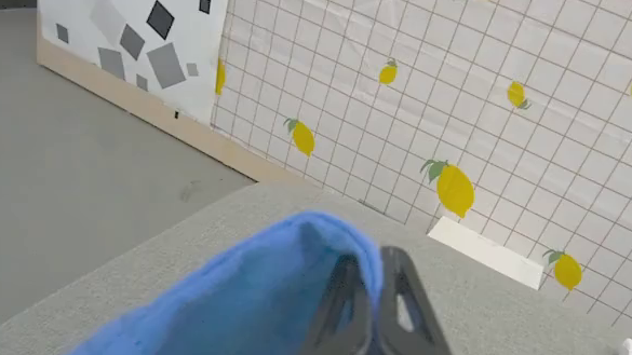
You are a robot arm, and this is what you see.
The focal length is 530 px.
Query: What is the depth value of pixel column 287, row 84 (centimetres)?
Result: 115.7 centimetres
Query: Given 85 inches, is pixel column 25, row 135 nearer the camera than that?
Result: yes
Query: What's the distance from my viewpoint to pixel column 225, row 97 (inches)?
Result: 49.2 inches
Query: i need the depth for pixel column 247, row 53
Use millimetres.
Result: 1179 millimetres
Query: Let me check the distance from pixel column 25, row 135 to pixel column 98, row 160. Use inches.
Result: 6.9 inches
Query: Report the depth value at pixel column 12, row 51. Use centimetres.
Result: 162.4 centimetres
